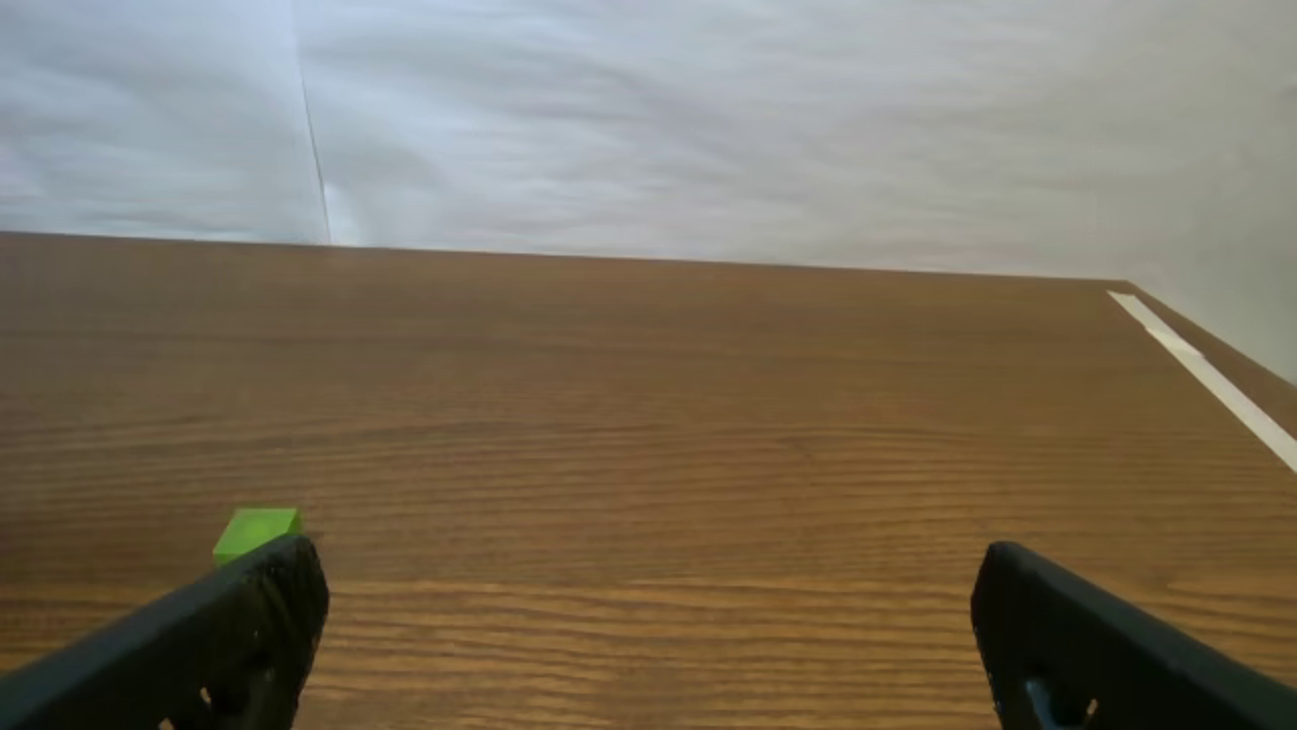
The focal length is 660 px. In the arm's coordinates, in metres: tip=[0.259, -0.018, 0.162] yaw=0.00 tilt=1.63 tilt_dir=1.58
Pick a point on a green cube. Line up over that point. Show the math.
Green cube: at (254, 530)
Going straight down, the gripper lands: below the image
Gap right in the image ≈ -0.173 m
Gap up in the image ≈ 0.129 m
Image right, in the arm's axes = (cos(yaw), sin(yaw)) = (cos(0.00), sin(0.00)) = (1.000, 0.000)
Image up, in the arm's axes = (-sin(yaw), cos(yaw)) = (0.000, 1.000)
Move = gap right × image right + gap up × image up = -0.173 × (1.000, 0.000) + 0.129 × (0.000, 1.000) = (-0.173, 0.129) m
Target = tip + move = (0.259, -0.018) + (-0.173, 0.129) = (0.086, 0.111) m
Distance to move = √((-0.173)² + 0.129²) = 0.216 m
Lined up before moving (within 0.02 m)? 0.216 ≥ 0.02, so no
